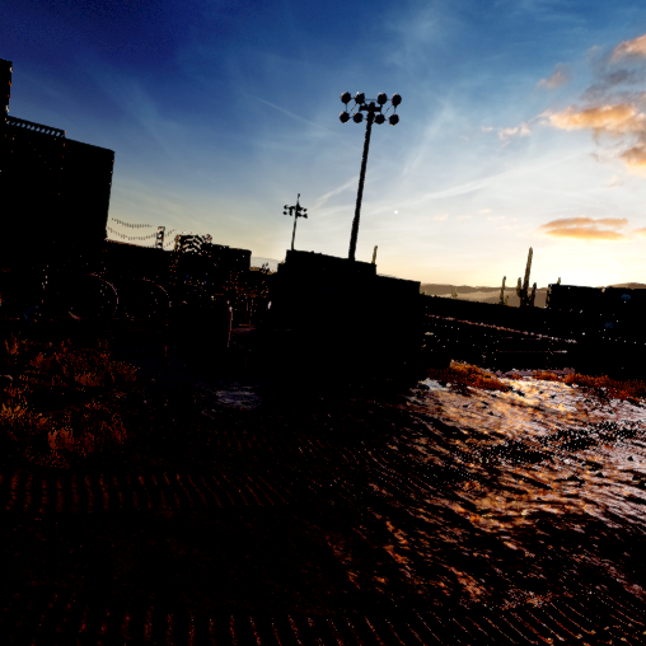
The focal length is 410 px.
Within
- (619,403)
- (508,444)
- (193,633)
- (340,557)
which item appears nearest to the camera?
(193,633)

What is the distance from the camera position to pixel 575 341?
37829mm

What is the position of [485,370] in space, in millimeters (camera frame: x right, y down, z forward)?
(5810, 1661, 15418)

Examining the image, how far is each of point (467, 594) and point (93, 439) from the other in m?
4.35

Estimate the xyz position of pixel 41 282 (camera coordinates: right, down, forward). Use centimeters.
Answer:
(-2044, -293, 2790)

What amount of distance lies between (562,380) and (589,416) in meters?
4.65

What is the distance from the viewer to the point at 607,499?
5.76m

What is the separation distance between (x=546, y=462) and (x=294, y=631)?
5.37 metres

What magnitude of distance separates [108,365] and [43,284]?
82.9ft

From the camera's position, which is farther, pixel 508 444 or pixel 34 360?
pixel 34 360

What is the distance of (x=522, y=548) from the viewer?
178 inches

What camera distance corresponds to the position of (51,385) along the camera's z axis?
7074 millimetres

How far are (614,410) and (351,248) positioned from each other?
39.4ft

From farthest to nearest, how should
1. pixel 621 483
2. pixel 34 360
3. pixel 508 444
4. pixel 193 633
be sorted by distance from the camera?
pixel 34 360 > pixel 508 444 > pixel 621 483 > pixel 193 633

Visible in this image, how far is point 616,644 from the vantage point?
139 inches

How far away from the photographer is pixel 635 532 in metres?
5.04

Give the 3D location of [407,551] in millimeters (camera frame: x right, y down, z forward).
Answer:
(802, 2209, 4233)

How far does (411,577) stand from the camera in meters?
3.87

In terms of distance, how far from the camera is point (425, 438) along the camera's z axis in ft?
24.1

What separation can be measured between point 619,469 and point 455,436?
2400mm

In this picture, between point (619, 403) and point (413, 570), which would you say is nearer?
point (413, 570)

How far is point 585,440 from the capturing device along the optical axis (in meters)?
8.42

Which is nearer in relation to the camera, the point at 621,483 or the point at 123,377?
the point at 621,483
